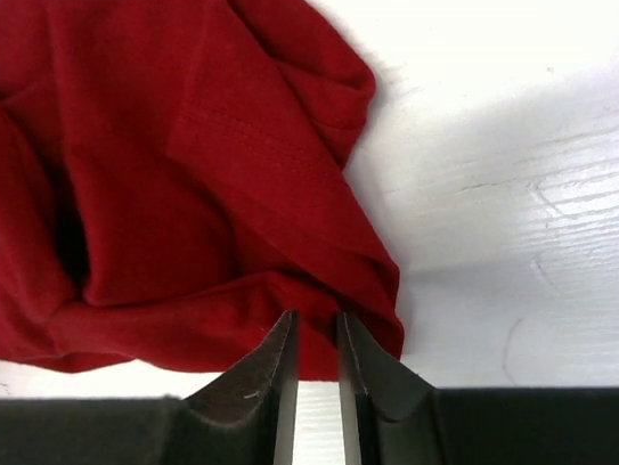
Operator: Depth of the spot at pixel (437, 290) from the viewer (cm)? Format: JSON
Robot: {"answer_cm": 17}
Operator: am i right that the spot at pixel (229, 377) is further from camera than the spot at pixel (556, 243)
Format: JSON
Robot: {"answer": false}
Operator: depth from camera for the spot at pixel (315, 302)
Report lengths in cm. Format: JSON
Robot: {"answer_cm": 16}
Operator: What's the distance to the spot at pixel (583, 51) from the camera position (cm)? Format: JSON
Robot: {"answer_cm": 13}
